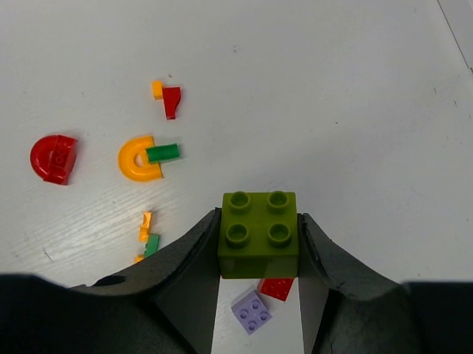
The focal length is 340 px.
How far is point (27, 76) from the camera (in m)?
0.341
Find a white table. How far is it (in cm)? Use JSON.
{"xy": [344, 99], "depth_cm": 42.5}
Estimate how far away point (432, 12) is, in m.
0.467
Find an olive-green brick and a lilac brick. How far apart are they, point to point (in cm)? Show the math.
Olive-green brick: at (259, 243), depth ≈ 12.8 cm
Lilac brick: at (251, 311), depth ≈ 36.2 cm
Offset across the image ≈ 12.0 cm
Depth offset = 36.2 - 12.8 = 23.4 cm
Straight-line distance = √(offset across the image² + depth offset²) = √(12.0² + 23.4²) = 26.3 cm
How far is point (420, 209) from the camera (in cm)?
44.1
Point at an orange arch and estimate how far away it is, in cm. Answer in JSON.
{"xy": [138, 160], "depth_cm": 35.9}
